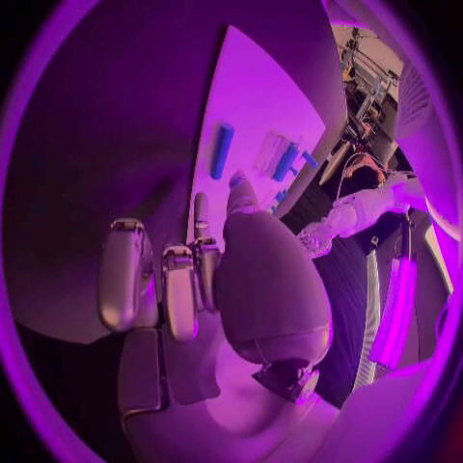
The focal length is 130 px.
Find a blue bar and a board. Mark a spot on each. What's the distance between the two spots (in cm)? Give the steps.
Blue bar: pixel (223, 149), depth ≈ 11.7 cm
Board: pixel (261, 97), depth ≈ 11.4 cm
Offset in the image plane ≈ 7.1 cm
Depth offset = 11.7 - 11.4 = 0.3 cm
Straight-line distance = √(offset in the image plane² + depth offset²) = √(7.1² + 0.3²) = 7.1 cm
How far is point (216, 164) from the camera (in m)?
0.129
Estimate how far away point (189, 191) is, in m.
0.153
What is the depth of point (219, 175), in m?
0.138
